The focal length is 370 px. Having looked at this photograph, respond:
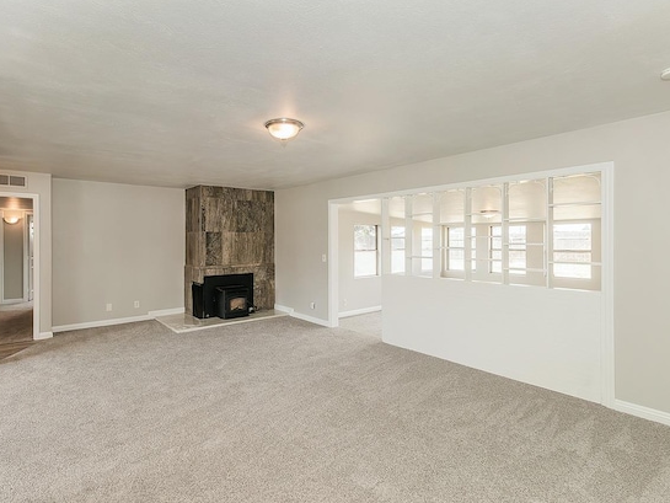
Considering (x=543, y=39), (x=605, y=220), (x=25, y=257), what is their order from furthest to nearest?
(x=25, y=257) → (x=605, y=220) → (x=543, y=39)

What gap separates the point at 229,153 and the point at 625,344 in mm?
4397

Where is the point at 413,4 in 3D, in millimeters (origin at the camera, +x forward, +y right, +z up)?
(1667, 343, 1089)

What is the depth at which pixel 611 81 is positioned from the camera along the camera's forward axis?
2551 mm

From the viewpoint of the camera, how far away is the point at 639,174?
3.31 m

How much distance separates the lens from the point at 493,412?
332cm

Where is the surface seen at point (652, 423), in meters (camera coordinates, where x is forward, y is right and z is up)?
(3.18, 2.58, -1.41)

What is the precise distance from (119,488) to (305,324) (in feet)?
15.0

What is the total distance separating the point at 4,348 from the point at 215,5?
19.2 feet

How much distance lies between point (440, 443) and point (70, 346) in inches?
200

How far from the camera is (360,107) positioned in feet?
9.66

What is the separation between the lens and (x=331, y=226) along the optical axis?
643 cm

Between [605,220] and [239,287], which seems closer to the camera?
[605,220]

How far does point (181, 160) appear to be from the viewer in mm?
4733

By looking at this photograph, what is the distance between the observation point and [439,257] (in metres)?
4.94

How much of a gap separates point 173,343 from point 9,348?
2220mm

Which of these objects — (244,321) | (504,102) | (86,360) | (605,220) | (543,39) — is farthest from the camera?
(244,321)

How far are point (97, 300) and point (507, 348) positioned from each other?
253 inches

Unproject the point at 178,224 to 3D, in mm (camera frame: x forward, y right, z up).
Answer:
(7289, -3110, 539)

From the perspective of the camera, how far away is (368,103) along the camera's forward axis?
287 cm

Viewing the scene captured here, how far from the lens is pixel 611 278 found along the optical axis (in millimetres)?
3476

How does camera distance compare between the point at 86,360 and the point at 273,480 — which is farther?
the point at 86,360

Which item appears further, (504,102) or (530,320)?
(530,320)
